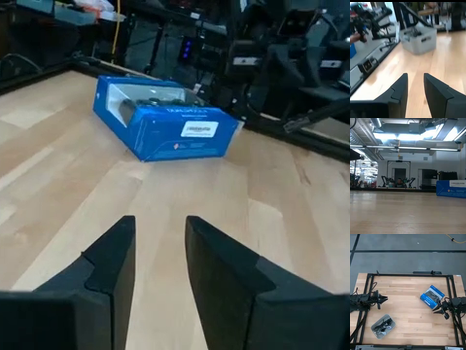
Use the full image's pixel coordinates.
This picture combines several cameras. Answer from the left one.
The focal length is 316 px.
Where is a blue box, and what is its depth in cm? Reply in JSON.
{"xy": [166, 120], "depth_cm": 44.2}
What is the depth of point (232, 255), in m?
0.08
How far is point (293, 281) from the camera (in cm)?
6.3
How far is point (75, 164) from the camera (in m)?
0.41
